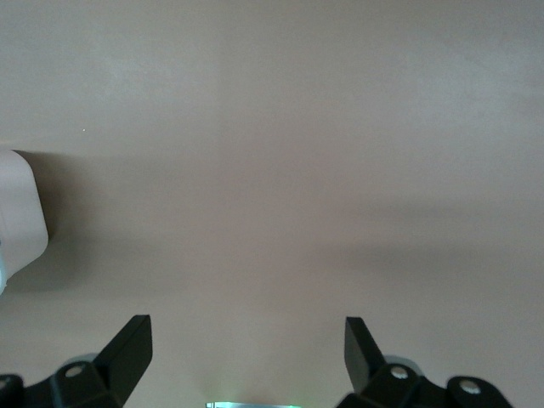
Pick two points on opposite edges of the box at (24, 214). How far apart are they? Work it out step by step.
Actual size ≈ 17.2 cm
Edge pixels: (24, 159), (24, 266)
Size in pixels = 266 - 159 = 107 px
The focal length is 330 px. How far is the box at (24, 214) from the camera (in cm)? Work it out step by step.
Depth = focal length · actual size / size in pixels = 330 · 17.2 / 107 = 53.0 cm
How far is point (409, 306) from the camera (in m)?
0.608
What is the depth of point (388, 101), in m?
0.520
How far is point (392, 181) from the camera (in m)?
0.551
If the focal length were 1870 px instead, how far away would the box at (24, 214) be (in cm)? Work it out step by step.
Depth = focal length · actual size / size in pixels = 1870 · 17.2 / 107 = 300.6 cm
